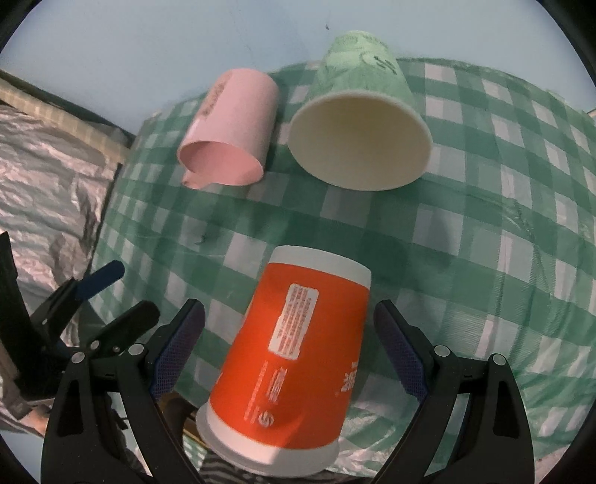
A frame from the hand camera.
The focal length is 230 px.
Q: What is the depth value of the spot at pixel <286, 188>? (Unit: centimetres)
A: about 18.6 cm
Q: closer one? the spot at pixel <152, 140> / the spot at pixel <450, 261>
A: the spot at pixel <450, 261>
Q: Estimate depth: the spot at pixel <484, 274>. (Unit: centimetres)
A: about 11.2 cm
Q: As seen in the photo, which lies farther from the camera: the spot at pixel <195, 287> or the spot at pixel <162, 249>?
A: the spot at pixel <162, 249>
Q: What distance is the spot at pixel <295, 215> from the camera at? (Unit: centimetres)
A: about 17.7 cm
